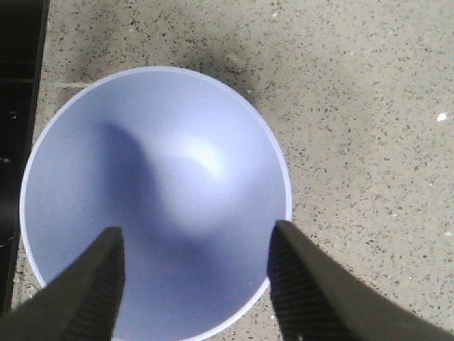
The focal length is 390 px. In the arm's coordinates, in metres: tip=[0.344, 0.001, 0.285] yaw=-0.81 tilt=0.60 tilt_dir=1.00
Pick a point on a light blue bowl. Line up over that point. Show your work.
Light blue bowl: at (158, 153)
Spot straight below the gripper: (234, 242)
Gap right in the image ≈ -0.052 m
Gap up in the image ≈ 0.062 m
Image right, in the arm's axes = (cos(yaw), sin(yaw)) = (cos(-0.81), sin(-0.81)) = (0.689, -0.724)
Image up, in the arm's axes = (-sin(yaw), cos(yaw)) = (0.724, 0.689)
Move = gap right × image right + gap up × image up = -0.052 × (0.689, -0.724) + 0.062 × (0.724, 0.689) = (0.009, 0.080) m
Target = tip + move = (0.344, 0.001) + (0.009, 0.080) = (0.353, 0.081) m
Length of the move = √(0.009² + 0.080²) = 0.081 m
Lined up before moving (within 0.02 m)? 0.081 ≥ 0.02, so no
